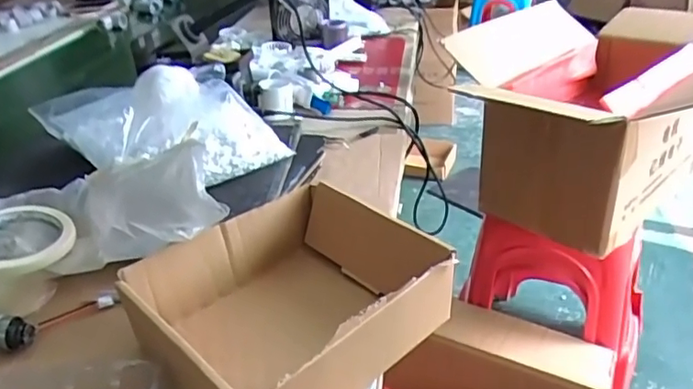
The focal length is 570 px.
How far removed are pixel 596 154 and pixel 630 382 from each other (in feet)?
2.318

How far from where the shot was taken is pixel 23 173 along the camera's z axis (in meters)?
0.669

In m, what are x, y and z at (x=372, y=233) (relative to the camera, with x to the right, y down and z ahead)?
(0.022, 0.034, 0.492)

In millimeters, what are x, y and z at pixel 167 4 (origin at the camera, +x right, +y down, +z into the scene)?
(-531, -565, 1662)

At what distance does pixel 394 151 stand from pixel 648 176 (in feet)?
1.445

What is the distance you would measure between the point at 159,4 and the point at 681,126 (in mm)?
1290

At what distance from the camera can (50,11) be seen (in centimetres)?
151.1

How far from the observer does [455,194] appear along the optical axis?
6.572ft

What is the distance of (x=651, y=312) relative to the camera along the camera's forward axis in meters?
1.518

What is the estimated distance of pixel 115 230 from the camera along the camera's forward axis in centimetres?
46.5

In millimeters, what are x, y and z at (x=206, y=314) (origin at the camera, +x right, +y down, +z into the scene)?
(-124, 106, 500)

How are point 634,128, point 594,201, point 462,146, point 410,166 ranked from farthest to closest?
point 462,146 > point 410,166 > point 594,201 > point 634,128

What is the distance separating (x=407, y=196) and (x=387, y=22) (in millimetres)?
909

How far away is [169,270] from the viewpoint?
47.5cm

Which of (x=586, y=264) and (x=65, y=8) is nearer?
(x=586, y=264)

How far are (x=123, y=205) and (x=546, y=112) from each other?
564 millimetres

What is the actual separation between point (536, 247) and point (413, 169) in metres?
1.027

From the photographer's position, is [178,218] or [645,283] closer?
[178,218]

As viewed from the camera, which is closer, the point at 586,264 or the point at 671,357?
the point at 586,264

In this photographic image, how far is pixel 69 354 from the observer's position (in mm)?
462

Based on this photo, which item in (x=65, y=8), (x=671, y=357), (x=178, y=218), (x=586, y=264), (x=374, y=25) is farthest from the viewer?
(x=65, y=8)

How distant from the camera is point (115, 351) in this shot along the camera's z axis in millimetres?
464

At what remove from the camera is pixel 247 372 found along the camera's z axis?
1.451 ft
